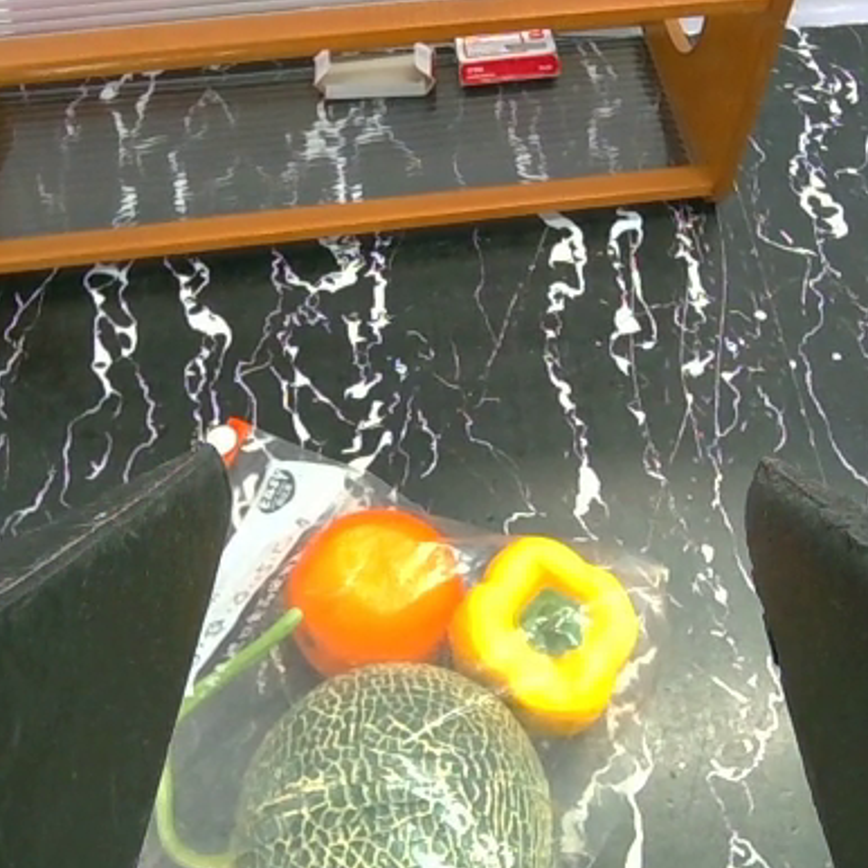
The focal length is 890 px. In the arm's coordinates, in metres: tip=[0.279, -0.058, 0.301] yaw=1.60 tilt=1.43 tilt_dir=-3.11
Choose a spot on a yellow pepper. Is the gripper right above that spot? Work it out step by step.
Yellow pepper: at (545, 633)
Where the gripper would land: (476, 697)
Gap right in the image: about 0.027 m
Gap up in the image: about 0.030 m
Image right, in the arm's axes = (cos(yaw), sin(yaw)) = (cos(1.60), sin(1.60)) = (-0.029, 1.000)
Image up, in the arm's axes = (-sin(yaw), cos(yaw)) = (-1.000, -0.029)
Move = gap right * image right + gap up * image up = 0.027 * (-0.029, 1.000) + 0.030 * (-1.000, -0.029) = (-0.031, 0.026) m
Goal = tip + move = (0.279, -0.058) + (-0.031, 0.026) = (0.248, -0.032) m
Distance to move = sqrt((-0.031)^2 + 0.026^2) = 0.040 m
Lined up (within 0.02 m)? 0.040 >= 0.02, so no
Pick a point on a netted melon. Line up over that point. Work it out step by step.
Netted melon: at (401, 781)
Where the gripper would land: (476, 697)
Gap right in the image: about -0.023 m
Gap up in the image: about -0.028 m
Image right, in the arm's axes = (cos(yaw), sin(yaw)) = (cos(1.60), sin(1.60)) = (-0.029, 1.000)
Image up, in the arm's axes = (-sin(yaw), cos(yaw)) = (-1.000, -0.029)
Move = gap right * image right + gap up * image up = -0.023 * (-0.029, 1.000) + (-0.028) * (-1.000, -0.029) = (0.029, -0.022) m
Goal = tip + move = (0.279, -0.058) + (0.029, -0.022) = (0.308, -0.080) m
Distance to move = sqrt(0.029^2 + (-0.022)^2) = 0.036 m
Already lined up (within 0.02 m)? 0.036 >= 0.02, so no
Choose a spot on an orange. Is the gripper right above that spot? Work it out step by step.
Orange: at (376, 583)
Where the gripper would land: (476, 697)
Gap right in the image: about -0.041 m
Gap up in the image: about 0.049 m
Image right, in the arm's axes = (cos(yaw), sin(yaw)) = (cos(1.60), sin(1.60)) = (-0.029, 1.000)
Image up, in the arm's axes = (-sin(yaw), cos(yaw)) = (-1.000, -0.029)
Move = gap right * image right + gap up * image up = -0.041 * (-0.029, 1.000) + 0.049 * (-1.000, -0.029) = (-0.048, -0.042) m
Goal = tip + move = (0.279, -0.058) + (-0.048, -0.042) = (0.231, -0.100) m
Distance to move = sqrt((-0.048)^2 + (-0.042)^2) = 0.064 m
Lined up (within 0.02 m)? 0.064 >= 0.02, so no
